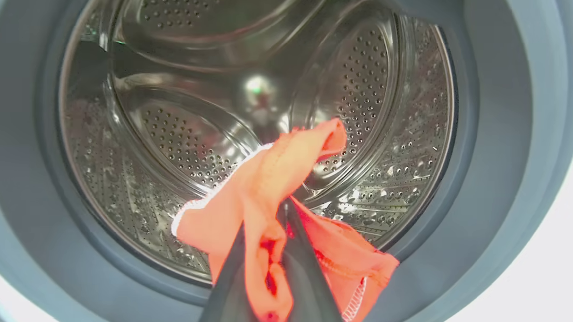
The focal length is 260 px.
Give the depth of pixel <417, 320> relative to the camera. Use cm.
Maybe 20.9 cm.
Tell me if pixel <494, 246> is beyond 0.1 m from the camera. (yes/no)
Yes
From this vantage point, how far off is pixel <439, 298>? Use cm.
Estimated at 20.7 cm.
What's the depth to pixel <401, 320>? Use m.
Pixel <401, 320> sits about 0.212 m away.
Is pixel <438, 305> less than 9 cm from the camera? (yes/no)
No
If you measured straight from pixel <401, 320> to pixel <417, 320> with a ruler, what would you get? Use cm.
Just about 1.3 cm.
